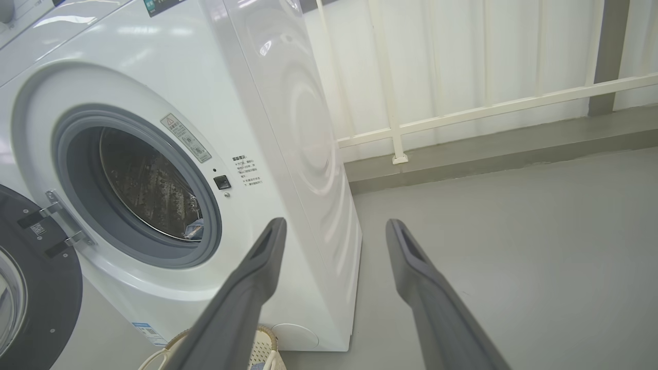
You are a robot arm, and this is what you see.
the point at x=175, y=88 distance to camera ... 0.318 m
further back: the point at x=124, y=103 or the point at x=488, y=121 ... the point at x=488, y=121
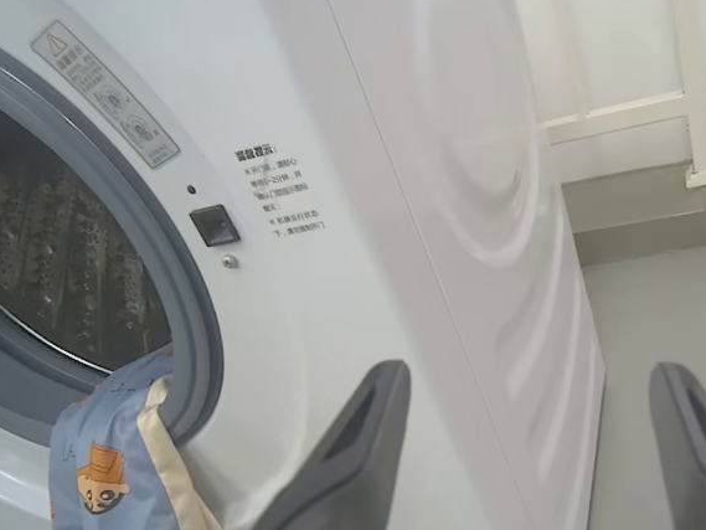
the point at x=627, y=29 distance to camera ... 1.082 m
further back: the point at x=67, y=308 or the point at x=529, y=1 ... the point at x=529, y=1
